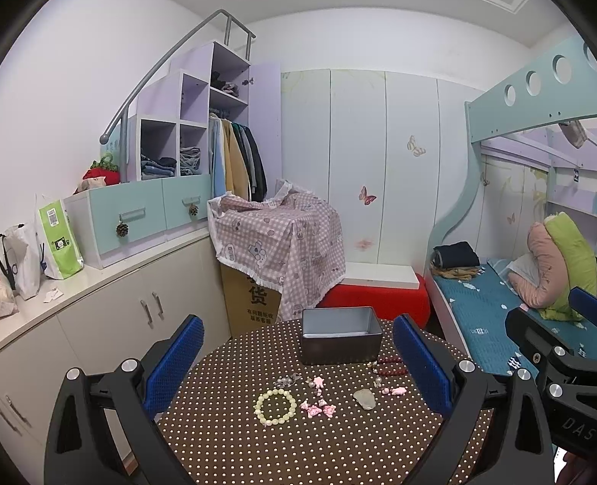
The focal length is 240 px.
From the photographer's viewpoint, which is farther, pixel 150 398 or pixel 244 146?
pixel 244 146

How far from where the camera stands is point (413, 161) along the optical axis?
146.0 centimetres

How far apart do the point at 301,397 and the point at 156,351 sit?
327mm

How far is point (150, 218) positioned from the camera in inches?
34.66

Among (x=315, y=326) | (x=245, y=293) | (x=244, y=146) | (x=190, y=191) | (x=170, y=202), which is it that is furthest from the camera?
(x=244, y=146)

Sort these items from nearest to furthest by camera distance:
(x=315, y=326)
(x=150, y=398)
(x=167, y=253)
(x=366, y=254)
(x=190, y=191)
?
(x=150, y=398) → (x=315, y=326) → (x=167, y=253) → (x=190, y=191) → (x=366, y=254)

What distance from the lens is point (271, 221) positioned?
1057 millimetres

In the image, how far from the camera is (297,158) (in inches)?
66.10

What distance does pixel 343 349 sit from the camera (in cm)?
38.1

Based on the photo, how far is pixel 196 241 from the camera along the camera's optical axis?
3.455ft

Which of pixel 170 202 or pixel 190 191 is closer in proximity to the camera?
pixel 170 202

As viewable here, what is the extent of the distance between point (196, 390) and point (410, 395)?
361 mm

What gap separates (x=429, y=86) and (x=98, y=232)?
2108 mm

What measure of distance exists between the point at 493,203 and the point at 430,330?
3.558 feet

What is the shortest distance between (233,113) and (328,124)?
2.437 ft

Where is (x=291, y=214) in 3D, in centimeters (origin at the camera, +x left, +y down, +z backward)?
(3.6, -14.3, -120.3)

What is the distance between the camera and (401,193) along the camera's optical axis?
1.551m

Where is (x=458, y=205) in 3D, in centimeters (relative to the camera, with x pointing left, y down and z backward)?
(-116.0, -27.8, -141.7)

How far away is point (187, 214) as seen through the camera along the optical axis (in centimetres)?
111.0

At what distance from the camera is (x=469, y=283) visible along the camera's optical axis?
3.966 ft

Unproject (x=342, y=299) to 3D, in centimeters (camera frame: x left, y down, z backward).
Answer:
(-28.5, 37.3, -149.0)

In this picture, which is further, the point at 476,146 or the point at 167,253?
the point at 476,146

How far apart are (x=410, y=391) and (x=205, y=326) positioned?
1088 mm
